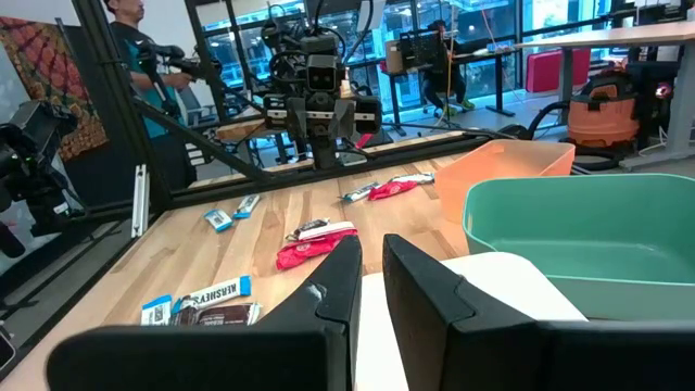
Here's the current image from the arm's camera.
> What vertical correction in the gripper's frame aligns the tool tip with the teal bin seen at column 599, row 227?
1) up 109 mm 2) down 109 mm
2
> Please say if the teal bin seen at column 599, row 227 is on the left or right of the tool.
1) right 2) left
1
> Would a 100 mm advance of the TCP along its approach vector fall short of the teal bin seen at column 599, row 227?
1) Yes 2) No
1
